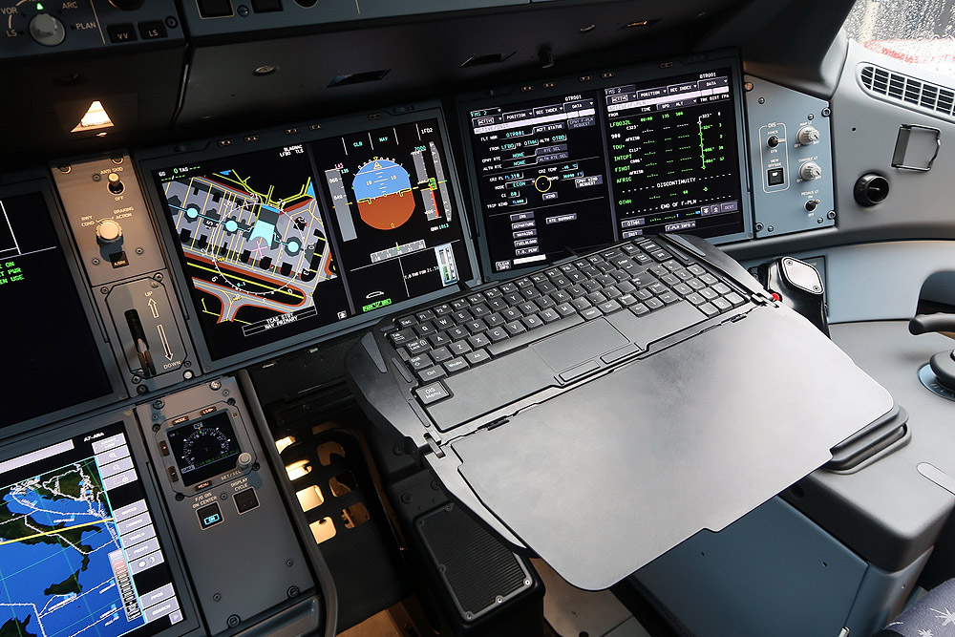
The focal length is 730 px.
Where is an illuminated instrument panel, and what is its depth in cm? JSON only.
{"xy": [607, 163], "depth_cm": 90.2}
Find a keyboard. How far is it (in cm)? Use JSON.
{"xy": [554, 307], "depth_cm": 71.5}
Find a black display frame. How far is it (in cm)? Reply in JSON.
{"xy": [282, 140], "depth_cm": 76.7}
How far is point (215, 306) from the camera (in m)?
0.746
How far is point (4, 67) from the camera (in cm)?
46.5
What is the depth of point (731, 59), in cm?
92.1
